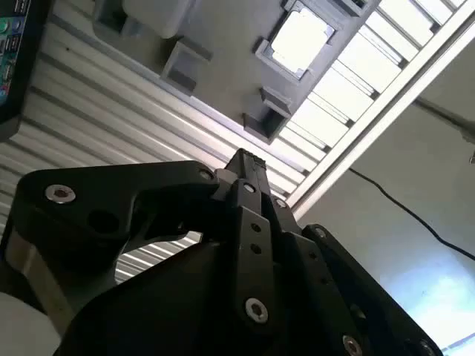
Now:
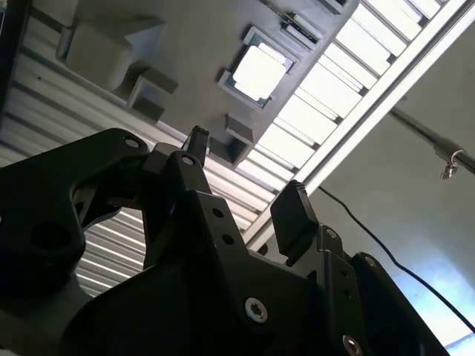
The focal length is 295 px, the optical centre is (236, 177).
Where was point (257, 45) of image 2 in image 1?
[298, 11]
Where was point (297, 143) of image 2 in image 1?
[331, 120]
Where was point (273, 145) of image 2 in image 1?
[306, 123]
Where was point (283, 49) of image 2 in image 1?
[326, 15]
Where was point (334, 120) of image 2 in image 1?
[370, 96]
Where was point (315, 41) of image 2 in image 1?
[361, 6]
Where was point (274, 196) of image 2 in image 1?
[304, 177]
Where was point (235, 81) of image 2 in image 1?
[273, 51]
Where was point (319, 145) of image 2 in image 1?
[353, 122]
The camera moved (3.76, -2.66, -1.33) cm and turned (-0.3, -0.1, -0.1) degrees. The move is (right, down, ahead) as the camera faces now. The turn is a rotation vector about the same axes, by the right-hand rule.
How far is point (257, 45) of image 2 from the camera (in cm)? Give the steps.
Match in image 1: (298, 11)
Lens distortion: small
Corrected for the turn = (298, 11) rotated by (0.3, 0.1, 0.1) degrees = (299, 9)
Disparity in x = 299 - 257 = 42 px
Pixels from centre = 299 - 236 = 63 px
Depth = (focal length * move right - pixels from centre * move ahead) / disparity = (295 * 3.76 - 63 * (-1.33)) / 42 = (1109.2 - (-83.79)) / 42 = 1192.99 / 42 = 28.4 cm
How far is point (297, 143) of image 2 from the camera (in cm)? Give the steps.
Match in image 1: (331, 120)
Lens distortion: small
Corrected for the turn = (331, 120) rotated by (0.3, 0.1, 0.1) degrees = (332, 119)
Disparity in x = 332 - 297 = 35 px
Pixels from centre = 332 - 236 = 96 px
Depth = (focal length * move right - pixels from centre * move ahead) / disparity = (295 * 3.76 - 96 * (-1.33)) / 35 = (1109.2 - (-127.68)) / 35 = 1236.88 / 35 = 35.3 cm
